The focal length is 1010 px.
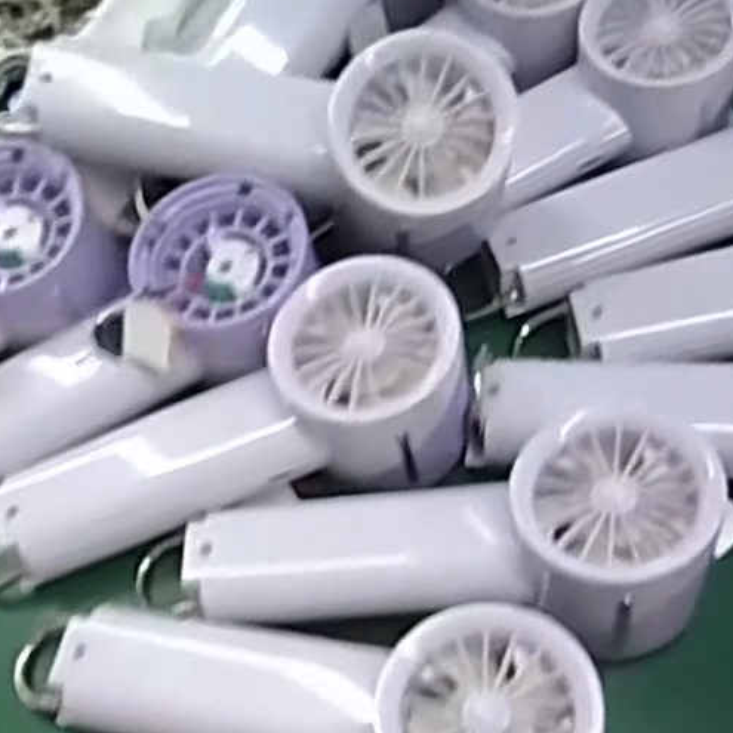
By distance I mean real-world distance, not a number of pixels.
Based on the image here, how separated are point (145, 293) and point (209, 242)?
0.03 meters

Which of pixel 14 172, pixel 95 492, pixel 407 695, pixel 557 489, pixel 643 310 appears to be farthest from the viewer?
pixel 643 310

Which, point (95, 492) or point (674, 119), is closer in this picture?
point (95, 492)

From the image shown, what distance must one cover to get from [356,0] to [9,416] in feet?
0.71

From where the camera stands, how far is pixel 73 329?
1.278 ft

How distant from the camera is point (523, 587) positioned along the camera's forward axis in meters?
0.31

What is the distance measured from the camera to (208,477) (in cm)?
36.1

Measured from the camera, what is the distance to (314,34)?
43.8 centimetres

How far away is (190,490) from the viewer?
361 mm

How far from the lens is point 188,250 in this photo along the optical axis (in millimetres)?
379

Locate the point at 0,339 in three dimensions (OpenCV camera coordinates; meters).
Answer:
(-0.136, -0.009, 0.381)

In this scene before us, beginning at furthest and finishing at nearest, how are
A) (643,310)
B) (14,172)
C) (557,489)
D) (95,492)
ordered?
(643,310) → (14,172) → (95,492) → (557,489)

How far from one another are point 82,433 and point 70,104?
0.12 meters

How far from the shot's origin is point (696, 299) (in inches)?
20.74

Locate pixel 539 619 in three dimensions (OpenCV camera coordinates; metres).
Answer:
(0.050, 0.072, 0.281)

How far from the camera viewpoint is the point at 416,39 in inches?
14.38

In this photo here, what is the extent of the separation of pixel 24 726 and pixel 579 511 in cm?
19.7

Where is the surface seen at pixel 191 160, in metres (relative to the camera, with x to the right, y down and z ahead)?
(-0.067, -0.076, 0.407)

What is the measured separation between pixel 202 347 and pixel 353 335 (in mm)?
58

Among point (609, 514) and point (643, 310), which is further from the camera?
point (643, 310)

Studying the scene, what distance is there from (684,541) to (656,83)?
19.2 cm

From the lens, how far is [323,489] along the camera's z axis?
37.2cm

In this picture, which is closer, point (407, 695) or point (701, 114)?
point (407, 695)
